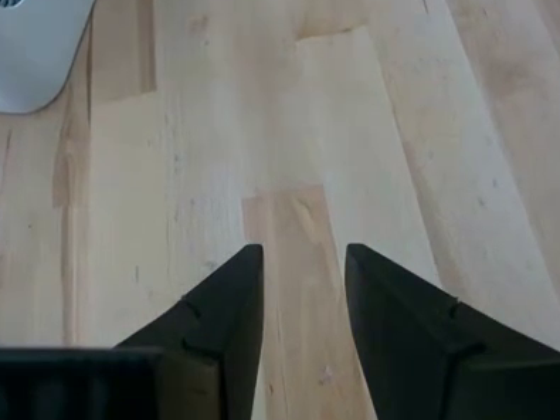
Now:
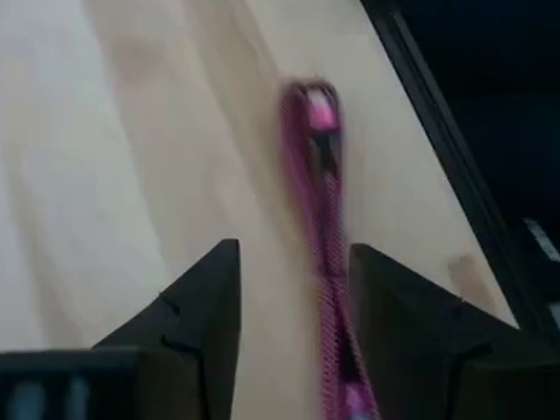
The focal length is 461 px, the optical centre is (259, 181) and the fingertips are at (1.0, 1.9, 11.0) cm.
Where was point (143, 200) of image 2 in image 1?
[518, 195]
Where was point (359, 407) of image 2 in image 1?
out of view
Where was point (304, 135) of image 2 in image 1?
out of view
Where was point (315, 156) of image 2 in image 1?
out of view
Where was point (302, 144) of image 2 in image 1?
out of view
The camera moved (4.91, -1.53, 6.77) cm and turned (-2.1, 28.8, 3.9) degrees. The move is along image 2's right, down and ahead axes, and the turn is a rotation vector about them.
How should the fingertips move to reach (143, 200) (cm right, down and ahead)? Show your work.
In image 1: (518, 195)
Lens distortion: small
Without the rotation = (518, 195) rotated by (2.1, -28.8, -3.9) degrees = (263, 169)
Parallax in x = 263 - 143 = 120 px
Pixels from centre = 263 - 259 = 4 px
Depth = (focal length × move right - pixels from centre × move ahead) / parallax = (461 × 4.91 - 4 × 6.77) / 120 = (2263.51 - 27.08) / 120 = 2236.43 / 120 = 18.6 cm
Right of the camera = (x - centre x) × depth / focal length = (143 - 259) × 18.6 / 461 = -4.7 cm
Down from the camera = (y - centre y) × depth / focal length = (200 - 181) × 18.6 / 461 = 0.8 cm
From the fingertips = (right, down, depth) - fingertips = (-4.7, 0.8, 18.6) - (1.0, 1.9, 11.0) = (-5.7, -1.1, 7.6) cm
Is that point where the fingertips would close? no
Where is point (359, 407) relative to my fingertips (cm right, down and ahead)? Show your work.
In image 1: out of view, so can't triangulate
Depth ≈ 17.0 cm
Right of the camera = (x - centre x) × depth / focal length = (359 - 259) × 17.0 / 461 = 3.7 cm
Down from the camera = (y - centre y) × depth / focal length = (407 - 181) × 17.0 / 461 = 8.3 cm
From the fingertips = (right, down, depth) - fingertips = (3.7, 8.3, 17.0) - (1.0, 1.9, 11.0) = (2.7, 6.4, 6.0) cm
Is that point where the fingertips would close? no
